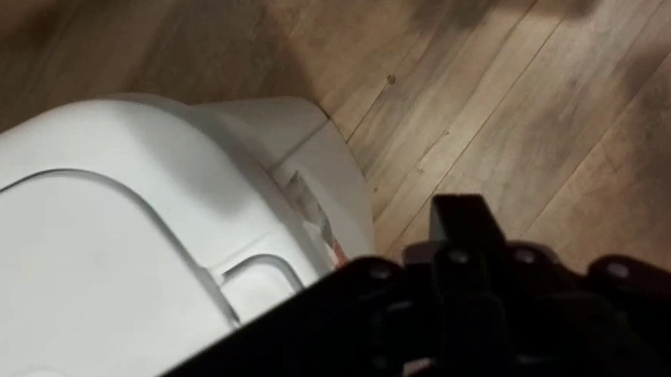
[request] Give me the depth of the spot at (387, 152). Give it in centimeters.
[reply] 84.8 centimetres
[request] Could you work out the distance between the spot at (56, 353) and the bin at (47, 263), in centimeters?
[reply] 4.6 centimetres
[request] How far from the camera would you say the bin at (47, 263) is, in centimeters?
[reply] 27.8 centimetres
[request] I want to know how far the spot at (56, 353) is from the camera. Give it in centimeters.
[reply] 28.7 centimetres
